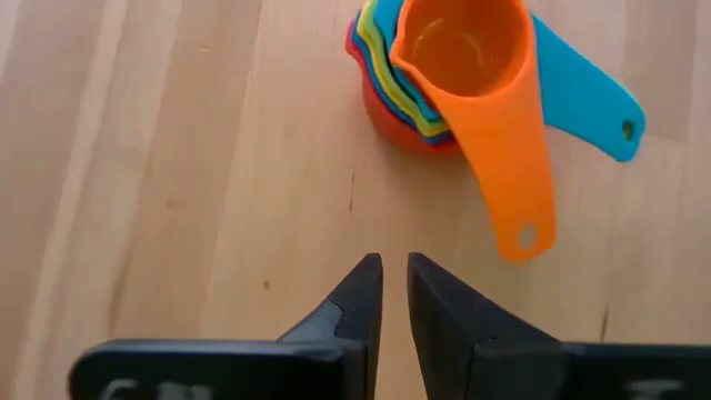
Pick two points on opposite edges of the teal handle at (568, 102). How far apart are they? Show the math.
Actual span ≈ 3.5 cm
Opposite edges: (549, 126), (597, 67)
Apparent span = √((597 − 549)² + (126 − 67)²) = 76 px
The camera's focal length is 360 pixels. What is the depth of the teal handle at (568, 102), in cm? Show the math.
Distance from the camera = focal length × actual span / apparent span = 360 × 3.5 / 76 = 16.6 cm
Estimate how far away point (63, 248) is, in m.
0.20
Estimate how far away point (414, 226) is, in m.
0.21
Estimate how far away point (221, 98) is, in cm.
21.5
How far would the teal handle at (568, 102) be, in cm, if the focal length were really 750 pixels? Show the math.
Distance from the camera = focal length × actual span / apparent span = 750 × 3.5 / 76 = 34.5 cm
